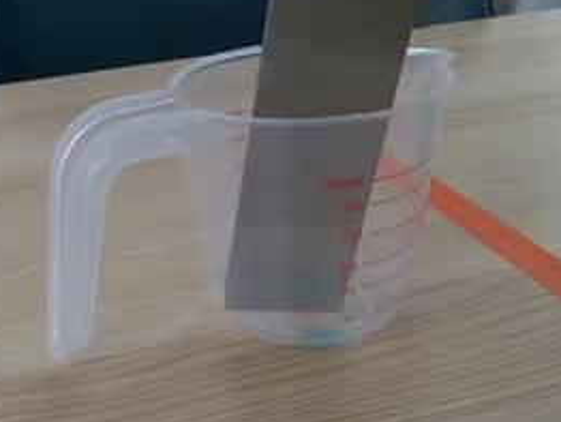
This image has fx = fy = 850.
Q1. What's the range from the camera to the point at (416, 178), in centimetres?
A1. Approximately 28.1 cm

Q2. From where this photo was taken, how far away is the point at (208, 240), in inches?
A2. Approximately 11.4 in

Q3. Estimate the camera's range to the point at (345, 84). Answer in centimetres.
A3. Approximately 25.2 cm

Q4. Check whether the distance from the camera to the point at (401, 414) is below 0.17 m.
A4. No

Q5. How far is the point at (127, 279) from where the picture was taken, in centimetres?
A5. Approximately 34.8 cm

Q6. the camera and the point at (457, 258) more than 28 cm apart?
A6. Yes

